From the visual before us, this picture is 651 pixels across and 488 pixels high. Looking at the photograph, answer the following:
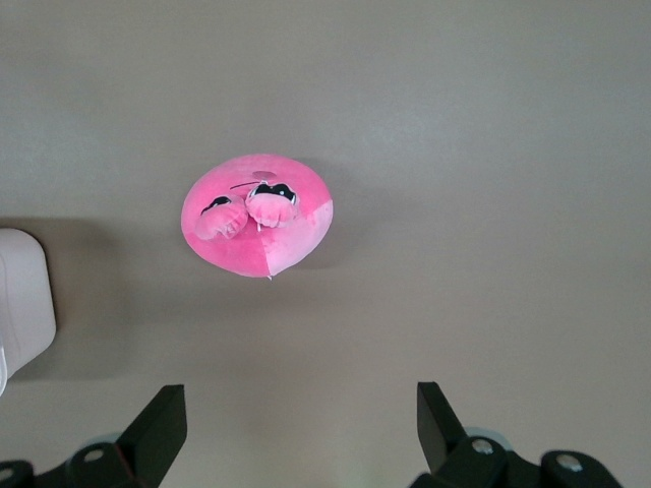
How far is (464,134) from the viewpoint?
55.4 cm

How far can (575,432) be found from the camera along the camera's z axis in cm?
63.7

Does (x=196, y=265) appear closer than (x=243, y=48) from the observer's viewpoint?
No

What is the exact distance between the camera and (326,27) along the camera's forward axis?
0.530m

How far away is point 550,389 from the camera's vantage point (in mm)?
624

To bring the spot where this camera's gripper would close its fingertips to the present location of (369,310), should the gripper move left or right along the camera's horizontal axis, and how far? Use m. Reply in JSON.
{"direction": "right", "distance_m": 0.075}

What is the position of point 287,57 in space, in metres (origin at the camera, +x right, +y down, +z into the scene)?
(-0.056, -0.258, 0.538)

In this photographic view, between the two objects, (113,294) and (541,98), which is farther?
(113,294)

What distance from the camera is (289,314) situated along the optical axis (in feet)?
1.983

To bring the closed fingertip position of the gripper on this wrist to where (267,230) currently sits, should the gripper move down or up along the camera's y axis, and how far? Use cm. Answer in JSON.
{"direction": "up", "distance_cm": 7.6}

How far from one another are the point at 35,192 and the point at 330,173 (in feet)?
1.425

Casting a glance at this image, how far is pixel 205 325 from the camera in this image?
60.9 cm

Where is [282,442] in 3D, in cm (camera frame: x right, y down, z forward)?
(-7.5, 32.5, 64.4)

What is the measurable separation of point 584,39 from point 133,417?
87.7 cm

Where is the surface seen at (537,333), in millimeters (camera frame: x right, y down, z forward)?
(325, 137, 607)

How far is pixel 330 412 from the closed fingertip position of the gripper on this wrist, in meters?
0.515

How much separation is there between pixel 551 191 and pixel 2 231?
77.4 centimetres

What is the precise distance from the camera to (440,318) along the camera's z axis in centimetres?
60.4

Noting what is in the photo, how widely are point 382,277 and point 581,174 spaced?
321 millimetres

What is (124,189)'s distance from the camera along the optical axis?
0.572 m

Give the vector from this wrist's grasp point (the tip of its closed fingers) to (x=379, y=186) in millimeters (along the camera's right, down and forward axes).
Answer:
(86, -145, 405)

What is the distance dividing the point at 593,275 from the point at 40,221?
32.82 inches

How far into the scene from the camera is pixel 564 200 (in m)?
0.569

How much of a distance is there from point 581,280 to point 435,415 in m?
0.582

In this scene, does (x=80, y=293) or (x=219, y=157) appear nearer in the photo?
(x=219, y=157)
